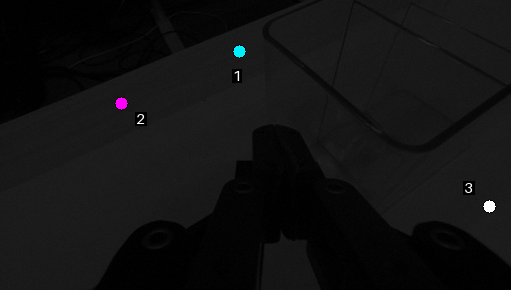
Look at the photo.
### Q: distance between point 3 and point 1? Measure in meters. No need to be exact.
Approximately 0.24 m

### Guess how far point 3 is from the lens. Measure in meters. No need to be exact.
Approximately 0.15 m

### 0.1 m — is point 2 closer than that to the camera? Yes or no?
No

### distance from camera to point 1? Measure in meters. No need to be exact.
Approximately 0.27 m

